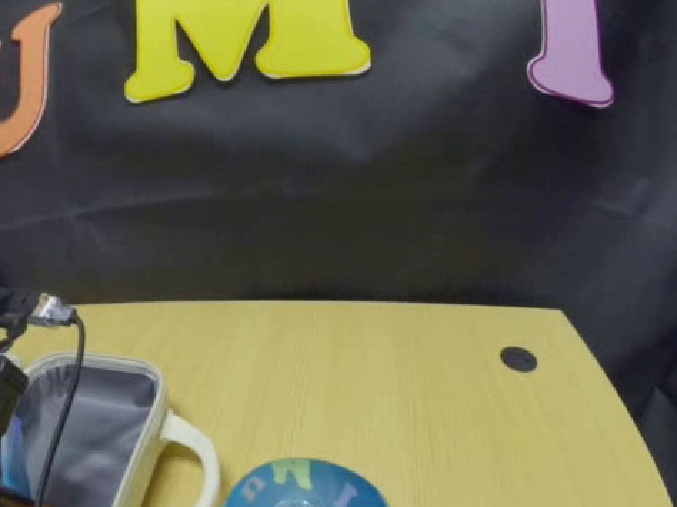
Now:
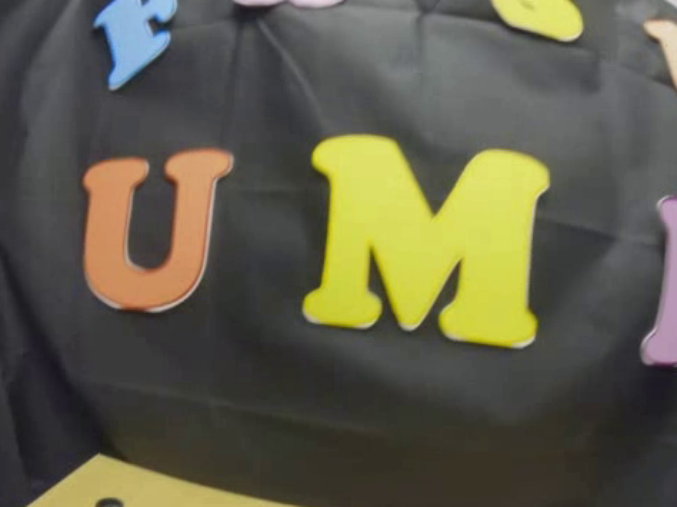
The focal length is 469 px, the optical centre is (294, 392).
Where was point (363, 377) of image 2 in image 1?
[190, 140]
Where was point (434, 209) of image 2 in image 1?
out of view
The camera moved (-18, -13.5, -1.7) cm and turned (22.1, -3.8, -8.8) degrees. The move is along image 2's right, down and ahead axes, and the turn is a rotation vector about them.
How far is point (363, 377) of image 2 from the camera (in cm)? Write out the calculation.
In image 1: (190, 140)
Lens distortion: too large to triangulate
Estimated depth ≈ 70.8 cm
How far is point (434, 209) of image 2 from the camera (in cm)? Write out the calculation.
In image 1: out of view, so can't triangulate
Estimated depth ≈ 60.8 cm
